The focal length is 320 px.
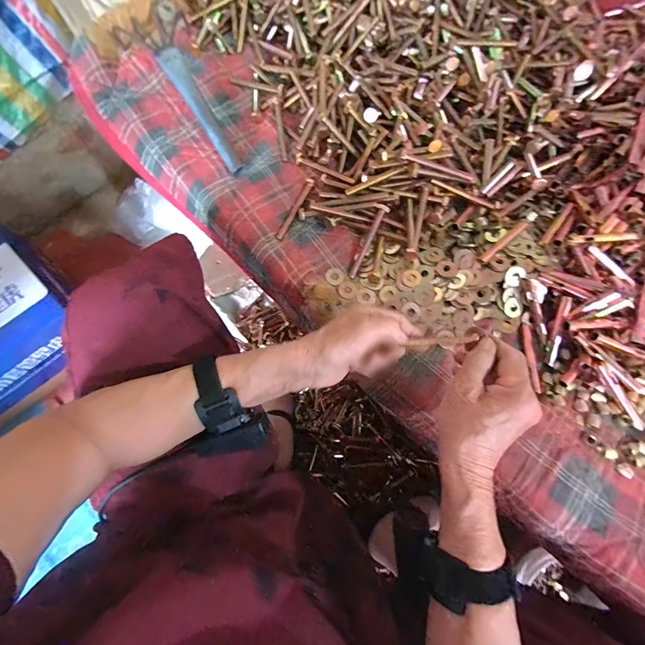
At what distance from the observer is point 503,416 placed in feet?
0.858

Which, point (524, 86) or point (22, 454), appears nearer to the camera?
point (22, 454)

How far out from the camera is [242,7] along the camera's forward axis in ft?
1.668

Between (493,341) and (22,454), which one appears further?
(493,341)

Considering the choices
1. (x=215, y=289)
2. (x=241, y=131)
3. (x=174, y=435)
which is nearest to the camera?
(x=174, y=435)

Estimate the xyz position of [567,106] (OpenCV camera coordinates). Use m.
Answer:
(0.354, -0.311, 0.461)

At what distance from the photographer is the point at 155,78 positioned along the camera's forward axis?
51.2 centimetres

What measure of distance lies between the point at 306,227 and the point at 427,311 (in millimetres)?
201

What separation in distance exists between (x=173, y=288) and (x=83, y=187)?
862mm

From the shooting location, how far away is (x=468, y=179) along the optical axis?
0.422 m

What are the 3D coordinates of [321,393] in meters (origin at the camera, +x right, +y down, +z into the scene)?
(-0.003, 0.158, 0.716)

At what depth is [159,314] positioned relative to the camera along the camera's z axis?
0.310 m

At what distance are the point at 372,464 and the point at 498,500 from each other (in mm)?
333

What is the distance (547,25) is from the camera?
0.493m

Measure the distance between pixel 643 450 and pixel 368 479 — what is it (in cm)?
44.0

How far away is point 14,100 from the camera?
0.666 m

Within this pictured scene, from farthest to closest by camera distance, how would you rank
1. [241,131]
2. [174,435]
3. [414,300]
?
[241,131]
[414,300]
[174,435]

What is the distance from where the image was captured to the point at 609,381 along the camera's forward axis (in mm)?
354

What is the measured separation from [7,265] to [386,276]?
75.6 centimetres

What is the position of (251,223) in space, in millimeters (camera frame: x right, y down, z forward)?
(-96, -135, 436)

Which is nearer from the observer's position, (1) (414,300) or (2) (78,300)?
(2) (78,300)

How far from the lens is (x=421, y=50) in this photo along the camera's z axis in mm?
529

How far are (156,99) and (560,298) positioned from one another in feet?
2.096
